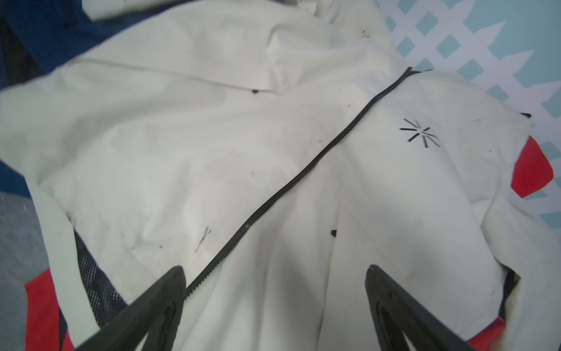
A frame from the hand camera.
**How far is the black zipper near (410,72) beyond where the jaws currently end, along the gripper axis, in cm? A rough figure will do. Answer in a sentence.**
Ignoring sideways offset, the black zipper near (410,72) is ahead of the fingertips along the gripper's axis by 31 cm.

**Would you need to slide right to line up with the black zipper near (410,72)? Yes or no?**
yes

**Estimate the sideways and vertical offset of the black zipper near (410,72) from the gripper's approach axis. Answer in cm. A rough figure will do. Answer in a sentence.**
The alignment correction needed for the black zipper near (410,72) in the gripper frame is 22 cm right and 8 cm up.

